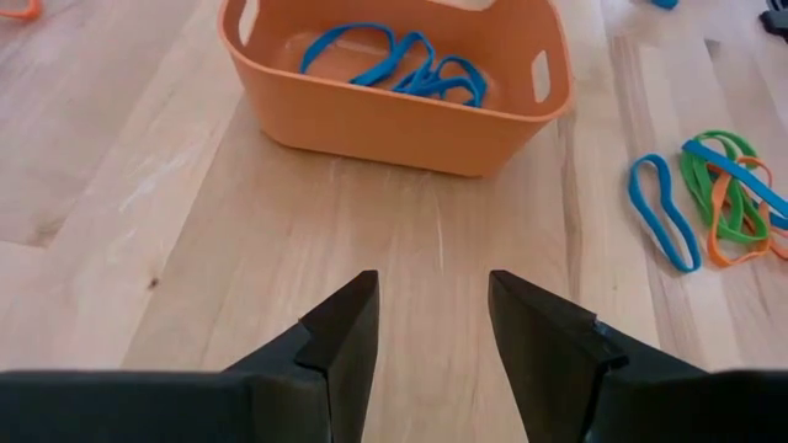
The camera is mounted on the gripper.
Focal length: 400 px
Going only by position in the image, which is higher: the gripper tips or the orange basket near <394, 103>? the orange basket near <394, 103>
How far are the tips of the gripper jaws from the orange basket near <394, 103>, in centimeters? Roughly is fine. 8
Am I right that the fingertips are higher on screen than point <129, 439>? yes
